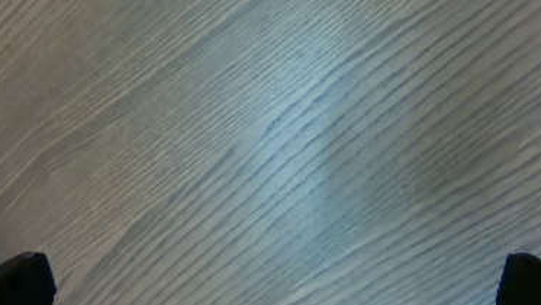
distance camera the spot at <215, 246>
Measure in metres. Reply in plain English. In this image, the depth of the spot at <215, 246> is roughly 0.402 meters.
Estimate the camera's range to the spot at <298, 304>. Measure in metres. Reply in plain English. From where the picture was taken, the spot at <298, 304> is about 0.392 meters away.
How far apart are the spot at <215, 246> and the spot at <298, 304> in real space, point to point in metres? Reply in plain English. Measured point to point, the spot at <215, 246> and the spot at <298, 304> are 0.082 meters apart.
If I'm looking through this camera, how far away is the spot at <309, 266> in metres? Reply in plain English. The camera sees the spot at <309, 266> at a depth of 0.387 meters.
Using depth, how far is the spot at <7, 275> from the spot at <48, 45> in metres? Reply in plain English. The straight-line distance between the spot at <7, 275> and the spot at <48, 45> is 0.385 meters.
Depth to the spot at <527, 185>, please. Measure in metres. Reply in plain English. The photo places the spot at <527, 185> at a depth of 0.348 meters.
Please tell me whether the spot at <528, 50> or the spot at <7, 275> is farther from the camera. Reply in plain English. When the spot at <528, 50> and the spot at <7, 275> are compared by camera distance, the farther is the spot at <528, 50>.
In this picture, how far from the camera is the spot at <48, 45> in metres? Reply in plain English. Along the camera's viewing axis, the spot at <48, 45> is 0.416 meters out.
